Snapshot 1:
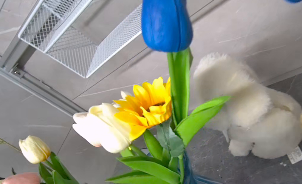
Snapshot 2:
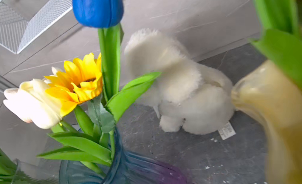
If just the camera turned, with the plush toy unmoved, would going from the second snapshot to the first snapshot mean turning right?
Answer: No
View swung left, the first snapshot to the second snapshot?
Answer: No
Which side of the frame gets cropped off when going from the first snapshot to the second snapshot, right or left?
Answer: Left
